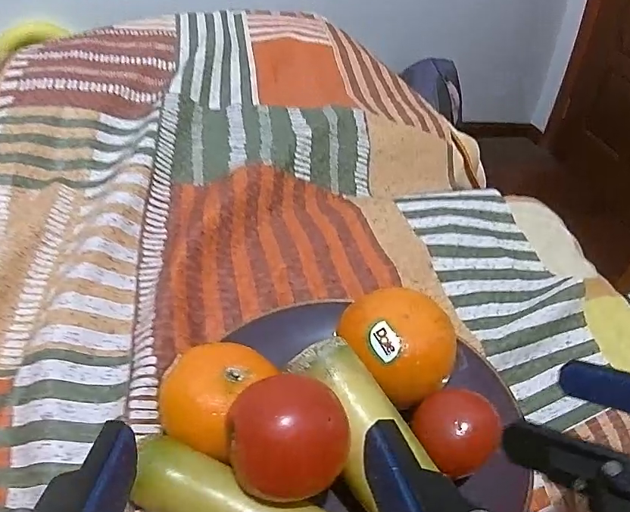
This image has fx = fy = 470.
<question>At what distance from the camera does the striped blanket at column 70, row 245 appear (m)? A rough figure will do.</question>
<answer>I'd estimate 0.31m.</answer>
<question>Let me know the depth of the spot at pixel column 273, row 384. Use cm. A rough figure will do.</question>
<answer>The camera is 17cm from the spot at pixel column 273, row 384.</answer>
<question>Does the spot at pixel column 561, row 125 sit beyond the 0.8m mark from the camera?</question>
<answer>Yep.</answer>
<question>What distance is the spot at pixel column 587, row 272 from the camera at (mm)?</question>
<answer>Its depth is about 413mm.</answer>
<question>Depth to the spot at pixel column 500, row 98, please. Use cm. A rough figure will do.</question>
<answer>Maybe 190cm.</answer>
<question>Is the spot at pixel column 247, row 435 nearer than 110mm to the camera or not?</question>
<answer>Nope.</answer>
